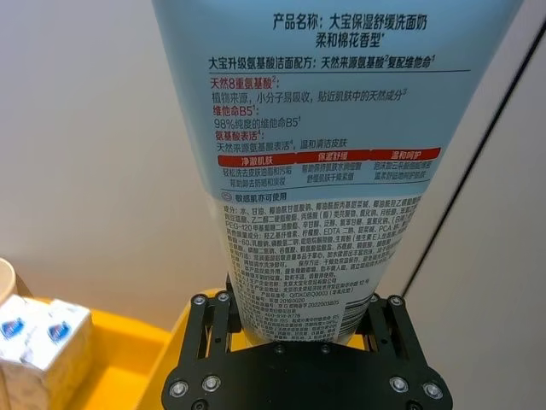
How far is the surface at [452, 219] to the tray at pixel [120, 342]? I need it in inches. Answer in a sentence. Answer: From the surface at [452, 219] to the tray at pixel [120, 342] it is 12.8 in.
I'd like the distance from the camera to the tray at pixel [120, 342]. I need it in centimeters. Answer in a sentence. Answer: The distance from the camera to the tray at pixel [120, 342] is 33.4 cm.
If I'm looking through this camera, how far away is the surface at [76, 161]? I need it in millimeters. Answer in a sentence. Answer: The surface at [76, 161] is at a depth of 284 mm.
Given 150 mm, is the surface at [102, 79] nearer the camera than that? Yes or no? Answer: no
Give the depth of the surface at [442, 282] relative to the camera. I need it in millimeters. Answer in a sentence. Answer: From the lens, the surface at [442, 282] is about 283 mm away.
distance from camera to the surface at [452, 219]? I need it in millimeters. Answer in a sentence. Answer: The surface at [452, 219] has a depth from the camera of 252 mm.
